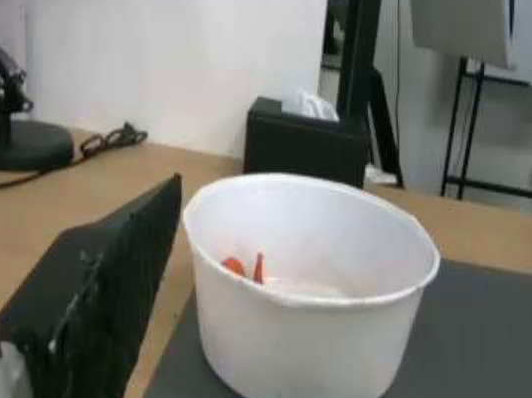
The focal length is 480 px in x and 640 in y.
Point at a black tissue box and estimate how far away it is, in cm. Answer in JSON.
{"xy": [304, 143], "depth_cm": 78.3}
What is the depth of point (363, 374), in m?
0.388
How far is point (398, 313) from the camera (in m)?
0.377
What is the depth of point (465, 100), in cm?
284.3
